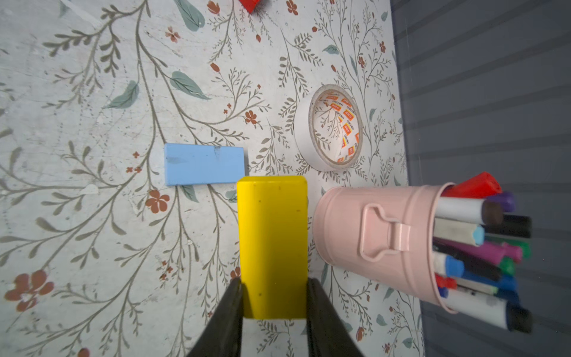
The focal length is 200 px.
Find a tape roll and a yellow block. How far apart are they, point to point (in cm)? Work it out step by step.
Tape roll: at (328, 125), depth ≈ 25.7 cm
Yellow block: at (272, 198), depth ≈ 8.5 cm
Offset in the image plane ≈ 9.7 cm
Depth offset = 25.7 - 8.5 = 17.2 cm
Straight-line distance = sqrt(offset in the image plane^2 + depth offset^2) = sqrt(9.7^2 + 17.2^2) = 19.7 cm
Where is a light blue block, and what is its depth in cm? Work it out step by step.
Position in the image: (195, 164)
Opposite edges: (165, 164), (244, 163)
Size in pixels = sqrt((244 - 165)^2 + (164 - 163)^2) = 79 px
Real size ≈ 6.0 cm
Distance from the camera = focal length * real size / size in pixels = 200 * 6.0 / 79 = 15.2 cm
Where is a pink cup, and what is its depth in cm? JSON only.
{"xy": [373, 226], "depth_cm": 17.0}
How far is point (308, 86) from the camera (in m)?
0.24
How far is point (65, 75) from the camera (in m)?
0.13
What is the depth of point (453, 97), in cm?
33.4
